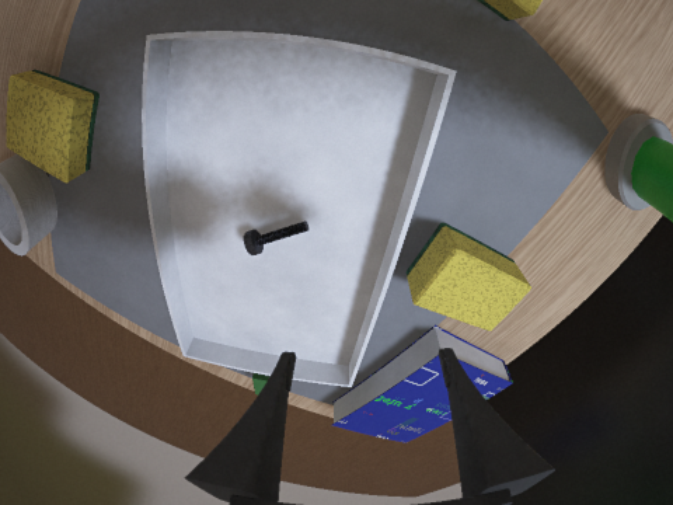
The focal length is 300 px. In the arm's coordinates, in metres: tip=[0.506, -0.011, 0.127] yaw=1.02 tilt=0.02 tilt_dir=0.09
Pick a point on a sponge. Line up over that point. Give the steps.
Sponge: pixel (466, 279)
Going straight down, the gripper lands at: (362, 230)
Offset right in the image ≈ 0.074 m
Offset up in the image ≈ -0.021 m
Image right, in the arm's axes = (cos(yaw), sin(yaw)) = (cos(1.02), sin(1.02)) = (0.523, 0.852)
Image up, in the arm's axes = (-sin(yaw), cos(yaw)) = (-0.852, 0.523)
Move = offset right × image right + offset up × image up = 0.074 × (0.523, 0.852) + (-0.021) × (-0.852, 0.523) = (0.057, 0.052) m
Target = tip + move = (0.506, -0.011) + (0.057, 0.052) = (0.563, 0.041) m
Length of the move = √(0.057² + 0.052²) = 0.077 m
Lined up before moving (within 0.02 m)? 0.077 ≥ 0.02, so no
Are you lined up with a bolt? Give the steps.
Bolt: pixel (258, 240)
Going straight down, the gripper lands at: (362, 230)
Offset right in the image ≈ -0.077 m
Offset up in the image ≈ 0.002 m
Image right, in the arm's axes = (cos(yaw), sin(yaw)) = (cos(1.02), sin(1.02)) = (0.523, 0.852)
Image up, in the arm's axes = (-sin(yaw), cos(yaw)) = (-0.852, 0.523)
Move = offset right × image right + offset up × image up = -0.077 × (0.523, 0.852) + 0.002 × (-0.852, 0.523) = (-0.042, -0.065) m
Target = tip + move = (0.506, -0.011) + (-0.042, -0.065) = (0.464, -0.076) m
Length of the move = √((-0.042)² + (-0.065)²) = 0.077 m
Lined up (within 0.02 m)? 0.077 ≥ 0.02, so no
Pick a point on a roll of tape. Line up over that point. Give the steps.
Roll of tape: pixel (32, 204)
Going straight down, the gripper lands at: (362, 230)
Offset right in the image ≈ -0.318 m
Offset up in the image ≈ 0.069 m
Image right, in the arm's axes = (cos(yaw), sin(yaw)) = (cos(1.02), sin(1.02)) = (0.523, 0.852)
Image up, in the arm's axes = (-sin(yaw), cos(yaw)) = (-0.852, 0.523)
Move = offset right × image right + offset up × image up = -0.318 × (0.523, 0.852) + 0.069 × (-0.852, 0.523) = (-0.225, -0.235) m
Target = tip + move = (0.506, -0.011) + (-0.225, -0.235) = (0.281, -0.246) m
Length of the move = √((-0.225)² + (-0.235)²) = 0.325 m
Lined up before moving (within 0.02 m)? 0.325 ≥ 0.02, so no
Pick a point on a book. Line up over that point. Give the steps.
Book: pixel (415, 389)
Going straight down, the gripper lands at: (362, 230)
Offset right in the image ≈ 0.052 m
Offset up in the image ≈ -0.175 m
Image right, in the arm's axes = (cos(yaw), sin(yaw)) = (cos(1.02), sin(1.02)) = (0.523, 0.852)
Image up, in the arm's axes = (-sin(yaw), cos(yaw)) = (-0.852, 0.523)
Move = offset right × image right + offset up × image up = 0.052 × (0.523, 0.852) + (-0.175) × (-0.852, 0.523) = (0.176, -0.047) m
Target = tip + move = (0.506, -0.011) + (0.176, -0.047) = (0.682, -0.058) m
Length of the move = √(0.176² + (-0.047)²) = 0.182 m
Lined up before moving (within 0.02 m)? 0.182 ≥ 0.02, so no
